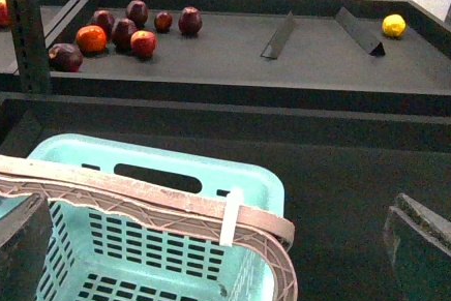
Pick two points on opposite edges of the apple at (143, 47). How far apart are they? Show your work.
Physical size ≈ 7.6 cm
Edges: (143, 31), (143, 57)
Size in the image = 57 - 31 = 26 px
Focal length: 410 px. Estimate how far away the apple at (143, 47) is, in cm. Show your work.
Distance from the camera = focal length · physical size / size in the image = 410 · 7.6 / 26 = 119.8 cm
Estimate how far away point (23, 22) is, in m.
0.777
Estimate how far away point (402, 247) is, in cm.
9.3
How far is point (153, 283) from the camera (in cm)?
54.2
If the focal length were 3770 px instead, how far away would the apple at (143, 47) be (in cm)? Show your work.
Distance from the camera = focal length · physical size / size in the image = 3770 · 7.6 / 26 = 1102.0 cm
